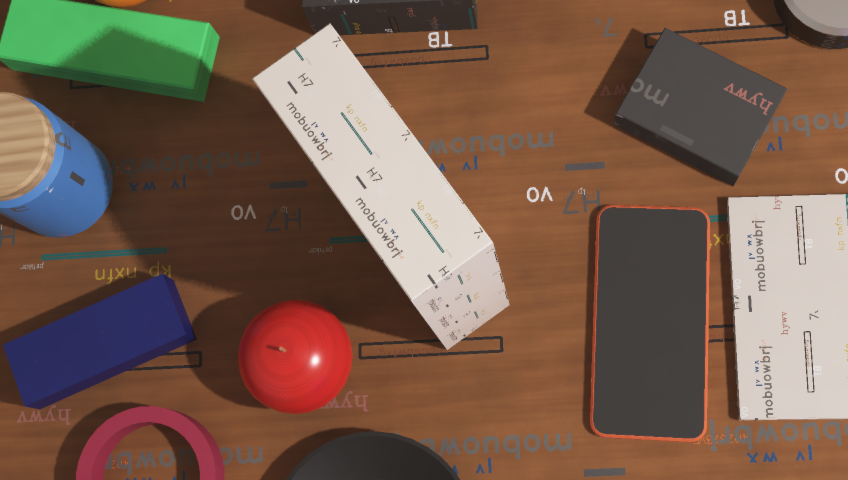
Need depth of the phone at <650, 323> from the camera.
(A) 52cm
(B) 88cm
(B)
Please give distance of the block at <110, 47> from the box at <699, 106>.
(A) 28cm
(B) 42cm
(B)
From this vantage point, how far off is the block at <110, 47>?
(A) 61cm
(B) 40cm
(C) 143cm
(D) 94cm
(D)
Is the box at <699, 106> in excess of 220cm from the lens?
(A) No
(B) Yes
(A)
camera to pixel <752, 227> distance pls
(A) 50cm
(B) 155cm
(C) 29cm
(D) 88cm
(D)
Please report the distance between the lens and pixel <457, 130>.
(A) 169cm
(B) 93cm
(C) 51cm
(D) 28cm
(B)
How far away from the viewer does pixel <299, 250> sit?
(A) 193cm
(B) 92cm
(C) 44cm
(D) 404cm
(B)
